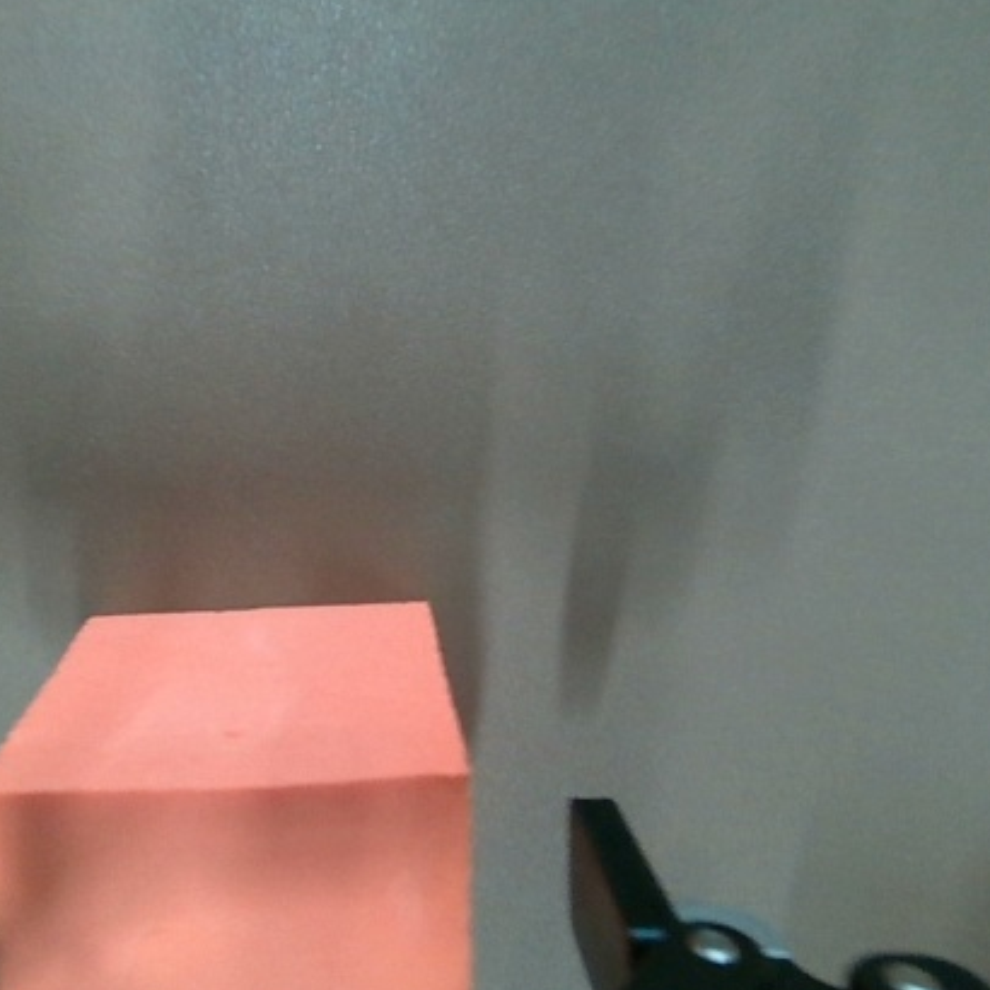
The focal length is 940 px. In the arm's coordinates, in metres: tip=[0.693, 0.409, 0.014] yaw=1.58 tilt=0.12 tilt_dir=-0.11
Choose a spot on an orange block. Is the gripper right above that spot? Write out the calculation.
Orange block: pixel (228, 846)
Where the gripper would land: (313, 824)
Offset right in the picture ≈ -0.006 m
Offset up in the picture ≈ 0.029 m, ignoring height (the point only appears below the landing spot because of the viewpoint)
Picture right, in the arm's axes = (cos(yaw), sin(yaw)) = (cos(1.58), sin(1.58)) = (-0.009, 1.000)
Picture up, in the arm's axes = (-sin(yaw), cos(yaw)) = (-1.000, -0.009)
Move = offset right · picture right + offset up · picture up = -0.006 · (-0.009, 1.000) + 0.029 · (-1.000, -0.009) = (-0.029, -0.006) m
Target = tip + move = (0.693, 0.409) + (-0.029, -0.006) = (0.664, 0.403) m
Distance to move = √((-0.029)² + (-0.006)²) = 0.030 m
Lined up (within 0.02 m)? 0.030 ≥ 0.02, so no
